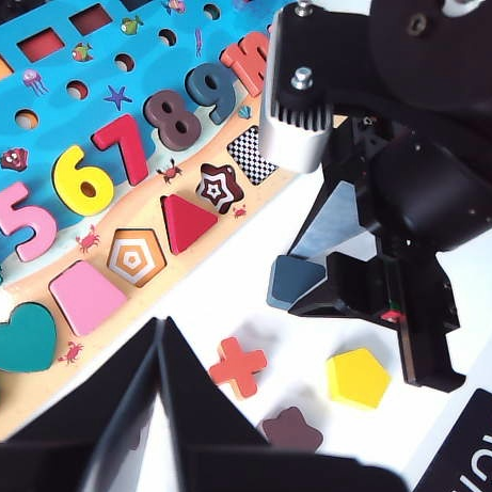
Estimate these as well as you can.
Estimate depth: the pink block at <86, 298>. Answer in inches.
Close to 11.0 in.

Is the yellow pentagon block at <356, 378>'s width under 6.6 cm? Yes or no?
yes

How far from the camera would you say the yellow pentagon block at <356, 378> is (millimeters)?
It's 304 mm away.

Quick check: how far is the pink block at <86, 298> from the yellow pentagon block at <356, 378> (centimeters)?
About 17.4 cm apart.

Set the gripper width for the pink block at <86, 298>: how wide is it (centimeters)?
It's about 3.6 cm across.

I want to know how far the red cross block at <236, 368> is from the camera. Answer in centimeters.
Maybe 28.8 cm.

